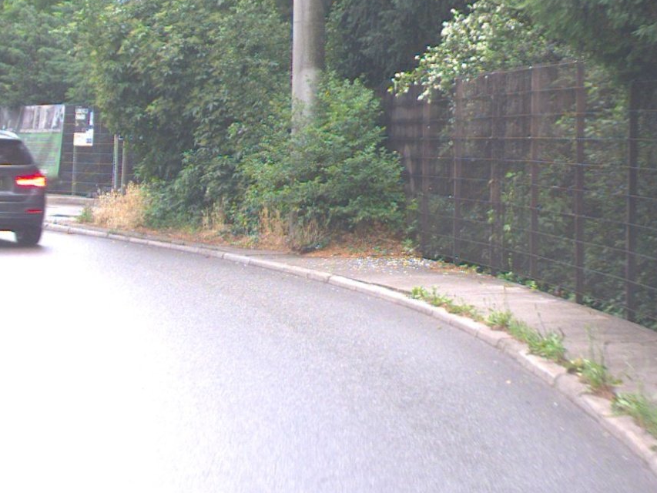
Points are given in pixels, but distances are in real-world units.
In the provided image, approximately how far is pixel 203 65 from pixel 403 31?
14.8 ft

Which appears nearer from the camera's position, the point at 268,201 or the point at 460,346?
the point at 460,346

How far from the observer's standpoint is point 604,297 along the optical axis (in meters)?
20.8

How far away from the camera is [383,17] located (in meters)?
31.0

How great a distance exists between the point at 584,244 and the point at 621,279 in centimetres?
164

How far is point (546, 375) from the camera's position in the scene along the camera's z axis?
52.9 feet

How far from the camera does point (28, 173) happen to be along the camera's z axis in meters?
31.6

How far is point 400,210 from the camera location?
96.8 ft

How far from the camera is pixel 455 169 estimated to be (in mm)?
28064

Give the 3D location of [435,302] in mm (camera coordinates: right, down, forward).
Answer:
(887, 461, 21877)

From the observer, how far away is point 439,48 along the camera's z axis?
3071 cm

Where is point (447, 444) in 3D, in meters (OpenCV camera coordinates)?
(0.58, 0.95, 12.81)

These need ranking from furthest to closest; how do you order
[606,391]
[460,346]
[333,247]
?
[333,247] → [460,346] → [606,391]

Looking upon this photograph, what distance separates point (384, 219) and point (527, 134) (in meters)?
5.55

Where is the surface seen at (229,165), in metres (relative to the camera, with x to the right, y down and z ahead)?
(-1.28, -1.05, 34.27)

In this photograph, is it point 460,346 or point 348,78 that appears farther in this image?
point 348,78

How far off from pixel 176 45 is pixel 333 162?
5.40 m

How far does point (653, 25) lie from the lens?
15492mm

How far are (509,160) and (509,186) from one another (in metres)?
0.24

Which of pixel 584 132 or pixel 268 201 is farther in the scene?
pixel 268 201

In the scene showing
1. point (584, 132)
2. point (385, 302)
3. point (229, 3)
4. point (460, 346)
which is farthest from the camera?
point (229, 3)

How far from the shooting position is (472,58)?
27.3m

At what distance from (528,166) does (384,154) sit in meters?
5.56
